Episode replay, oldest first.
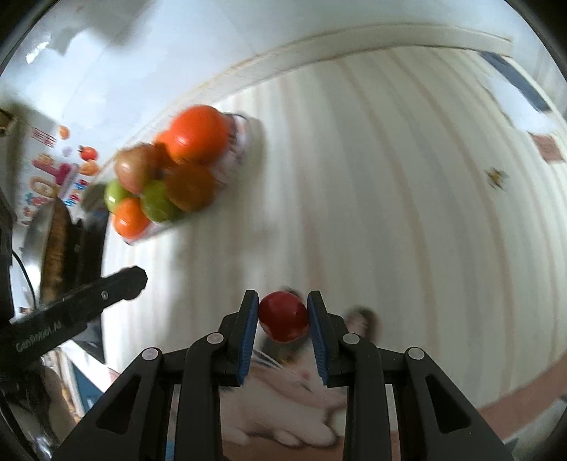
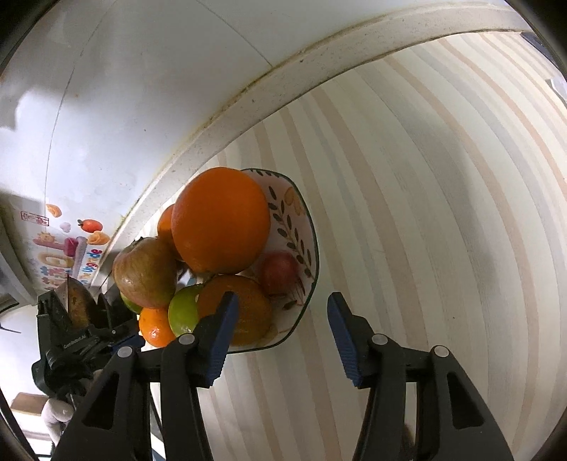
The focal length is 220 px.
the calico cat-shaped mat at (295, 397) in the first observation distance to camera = 17.1 centimetres
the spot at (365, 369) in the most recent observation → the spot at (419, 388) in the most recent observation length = 2.7 centimetres
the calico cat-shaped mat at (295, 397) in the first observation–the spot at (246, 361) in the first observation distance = 14.4 centimetres
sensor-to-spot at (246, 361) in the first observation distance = 7.5 centimetres
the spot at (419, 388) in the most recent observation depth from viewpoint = 5.9 centimetres
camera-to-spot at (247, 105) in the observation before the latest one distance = 28.9 centimetres
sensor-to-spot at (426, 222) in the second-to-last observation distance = 16.3 centimetres
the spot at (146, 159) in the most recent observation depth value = 25.2 centimetres
